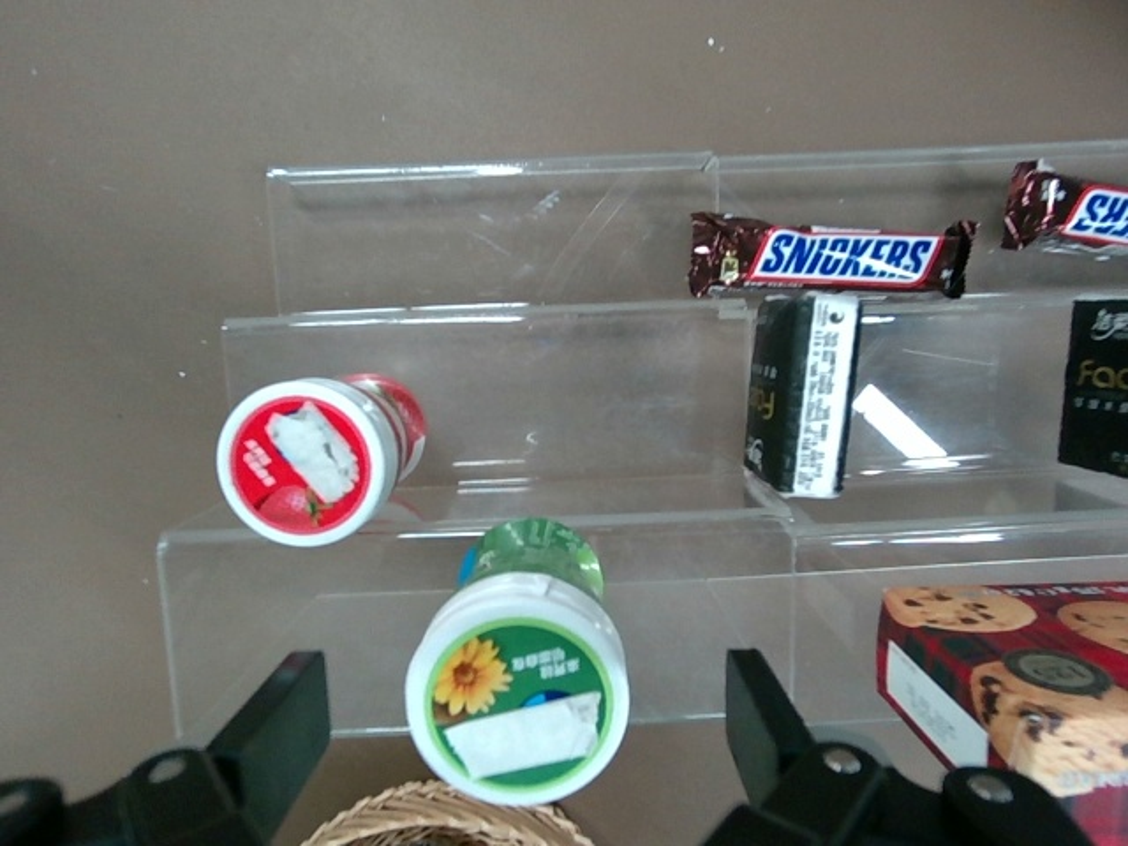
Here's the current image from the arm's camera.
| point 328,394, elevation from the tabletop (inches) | 6.8 |
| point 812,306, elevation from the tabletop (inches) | 5.7 |
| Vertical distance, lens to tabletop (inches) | 15.4 |
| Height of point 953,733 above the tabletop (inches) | 8.1 |
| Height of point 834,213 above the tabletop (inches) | 0.0 |
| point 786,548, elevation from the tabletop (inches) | 5.8 |
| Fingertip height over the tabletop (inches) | 9.6 |
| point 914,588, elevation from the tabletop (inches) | 6.0 |
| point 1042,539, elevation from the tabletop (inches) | 5.8 |
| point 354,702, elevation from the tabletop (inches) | 5.9 |
